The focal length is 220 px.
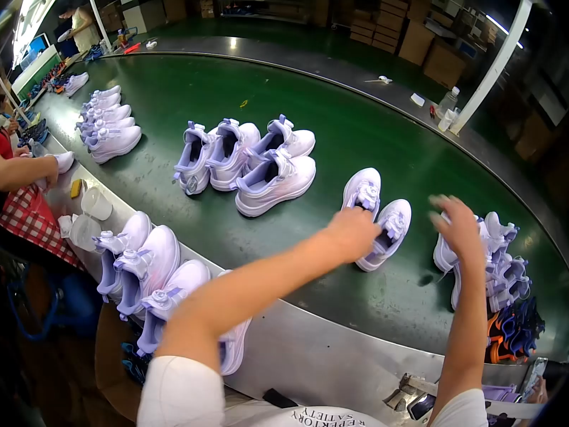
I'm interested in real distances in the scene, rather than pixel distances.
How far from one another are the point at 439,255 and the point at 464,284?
294 millimetres

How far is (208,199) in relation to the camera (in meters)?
0.547

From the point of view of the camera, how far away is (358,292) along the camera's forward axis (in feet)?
1.546

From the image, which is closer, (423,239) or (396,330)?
(396,330)

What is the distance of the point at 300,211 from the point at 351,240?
28.9 centimetres

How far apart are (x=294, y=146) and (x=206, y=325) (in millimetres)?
451

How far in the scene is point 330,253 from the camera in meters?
0.268

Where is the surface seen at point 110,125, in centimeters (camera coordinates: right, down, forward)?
(-60.9, -30.4, 53.9)

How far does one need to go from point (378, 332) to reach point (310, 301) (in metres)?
0.186

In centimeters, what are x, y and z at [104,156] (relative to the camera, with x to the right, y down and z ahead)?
(-61.0, -18.9, 54.1)

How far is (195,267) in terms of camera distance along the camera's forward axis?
16.28 inches

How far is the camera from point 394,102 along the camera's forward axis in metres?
0.751

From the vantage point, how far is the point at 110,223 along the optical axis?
47.3 cm

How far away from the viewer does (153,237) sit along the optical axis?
1.382 ft

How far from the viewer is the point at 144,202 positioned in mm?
528

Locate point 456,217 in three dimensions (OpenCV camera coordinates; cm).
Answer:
(27.6, 0.9, 27.3)

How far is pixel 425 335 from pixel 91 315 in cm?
139.2

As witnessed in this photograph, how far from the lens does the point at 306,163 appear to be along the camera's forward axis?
0.536 m

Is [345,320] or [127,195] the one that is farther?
[127,195]

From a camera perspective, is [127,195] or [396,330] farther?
[127,195]

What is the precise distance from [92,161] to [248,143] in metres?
0.633
